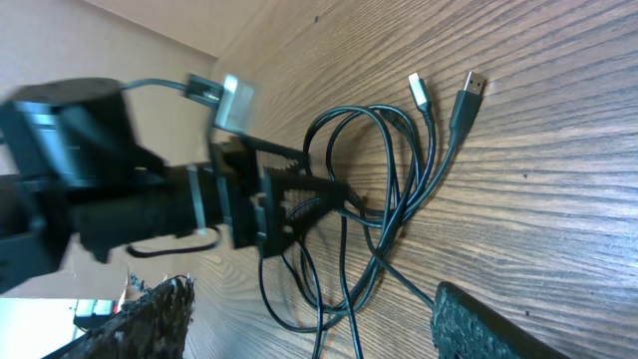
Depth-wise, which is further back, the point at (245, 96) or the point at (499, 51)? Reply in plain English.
The point at (245, 96) is more distant.
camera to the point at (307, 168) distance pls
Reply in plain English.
The camera is 0.355 m from the point at (307, 168).
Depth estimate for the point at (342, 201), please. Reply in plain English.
0.269 m.
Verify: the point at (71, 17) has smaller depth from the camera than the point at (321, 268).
no
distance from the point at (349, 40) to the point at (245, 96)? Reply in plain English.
Straight line: 0.179 m.
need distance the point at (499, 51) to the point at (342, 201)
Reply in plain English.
They're about 0.154 m apart.
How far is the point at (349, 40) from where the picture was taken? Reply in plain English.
0.370 m, roughly.
